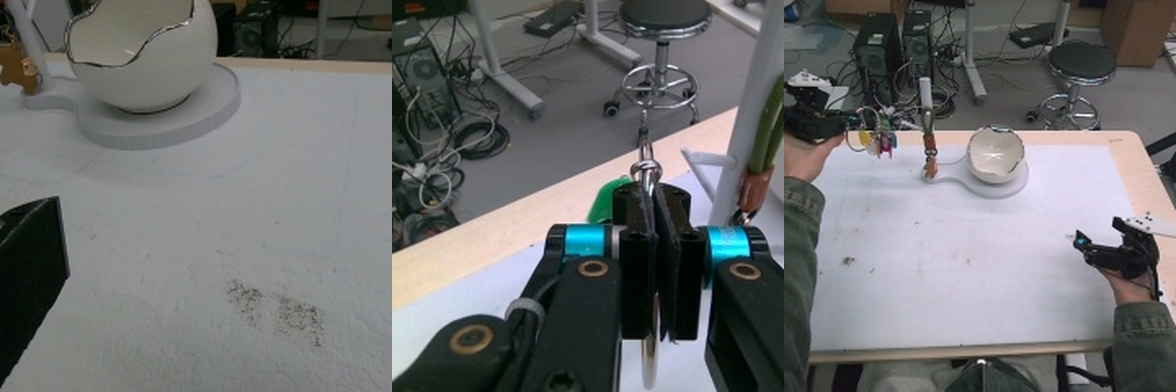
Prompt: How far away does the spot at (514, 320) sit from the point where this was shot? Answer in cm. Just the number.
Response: 6.5

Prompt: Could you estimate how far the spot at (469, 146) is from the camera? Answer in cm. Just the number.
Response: 148.1

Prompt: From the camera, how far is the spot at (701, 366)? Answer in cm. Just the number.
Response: 27.5

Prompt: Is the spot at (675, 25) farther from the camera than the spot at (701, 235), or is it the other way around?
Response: spot at (675, 25)

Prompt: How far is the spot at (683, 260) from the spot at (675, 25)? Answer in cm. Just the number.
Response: 118.2

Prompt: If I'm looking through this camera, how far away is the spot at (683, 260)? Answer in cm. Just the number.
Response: 7.9

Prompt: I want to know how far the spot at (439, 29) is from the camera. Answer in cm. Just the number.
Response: 217.6

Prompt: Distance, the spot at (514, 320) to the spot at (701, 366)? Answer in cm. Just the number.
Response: 26.0

